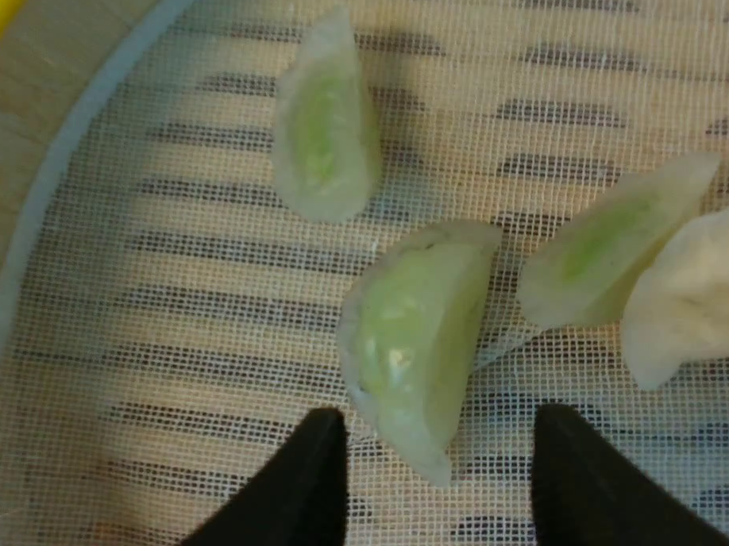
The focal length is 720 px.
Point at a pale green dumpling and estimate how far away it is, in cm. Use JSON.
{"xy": [328, 159], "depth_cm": 15.3}
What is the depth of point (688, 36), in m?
0.167
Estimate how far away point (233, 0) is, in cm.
17.5
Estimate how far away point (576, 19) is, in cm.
16.9
